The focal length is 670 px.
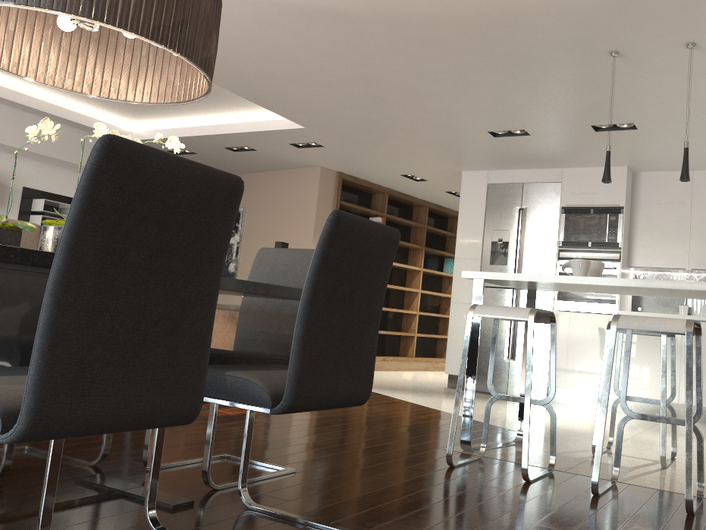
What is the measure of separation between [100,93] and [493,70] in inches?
113

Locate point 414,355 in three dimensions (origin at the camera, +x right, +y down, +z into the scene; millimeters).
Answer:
(894, 1320, 9682)

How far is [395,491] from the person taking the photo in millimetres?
2692

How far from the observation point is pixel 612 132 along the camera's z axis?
220 inches

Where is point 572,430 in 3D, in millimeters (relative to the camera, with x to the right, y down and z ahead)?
(1614, 1225, 4801)

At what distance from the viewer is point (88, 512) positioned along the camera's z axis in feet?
7.23

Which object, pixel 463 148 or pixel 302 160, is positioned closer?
pixel 463 148

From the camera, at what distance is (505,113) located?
18.0 feet

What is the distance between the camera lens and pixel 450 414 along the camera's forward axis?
5191 mm

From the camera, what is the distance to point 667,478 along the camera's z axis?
328cm

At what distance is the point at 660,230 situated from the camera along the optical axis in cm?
657

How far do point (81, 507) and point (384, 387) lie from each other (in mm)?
4865

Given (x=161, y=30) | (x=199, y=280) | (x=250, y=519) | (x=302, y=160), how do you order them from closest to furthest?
(x=199, y=280), (x=161, y=30), (x=250, y=519), (x=302, y=160)

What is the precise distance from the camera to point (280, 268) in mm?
3087

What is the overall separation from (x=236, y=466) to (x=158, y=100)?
1537 millimetres

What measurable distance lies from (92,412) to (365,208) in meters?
7.63

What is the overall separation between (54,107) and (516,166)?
494cm

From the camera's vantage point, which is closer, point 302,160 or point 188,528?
point 188,528

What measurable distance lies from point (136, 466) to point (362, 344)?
100 cm

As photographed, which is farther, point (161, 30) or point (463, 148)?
point (463, 148)

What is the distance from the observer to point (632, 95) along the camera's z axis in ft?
15.4

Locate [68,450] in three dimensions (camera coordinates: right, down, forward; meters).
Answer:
(-0.89, 0.59, 2.26)

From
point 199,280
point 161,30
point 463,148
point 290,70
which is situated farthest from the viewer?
point 463,148
